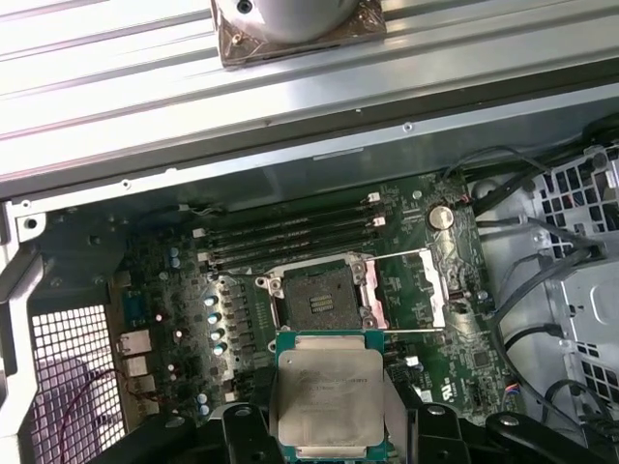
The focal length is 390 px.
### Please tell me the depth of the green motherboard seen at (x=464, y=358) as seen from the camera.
0.318 m

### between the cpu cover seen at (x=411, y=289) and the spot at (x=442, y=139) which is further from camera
the cpu cover seen at (x=411, y=289)

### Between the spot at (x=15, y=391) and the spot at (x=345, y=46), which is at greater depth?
the spot at (x=345, y=46)

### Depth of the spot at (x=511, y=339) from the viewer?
0.323 m

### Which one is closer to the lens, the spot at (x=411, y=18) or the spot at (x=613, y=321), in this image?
the spot at (x=613, y=321)

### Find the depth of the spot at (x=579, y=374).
0.326 m

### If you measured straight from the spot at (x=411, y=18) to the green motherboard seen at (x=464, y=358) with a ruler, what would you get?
0.316 m

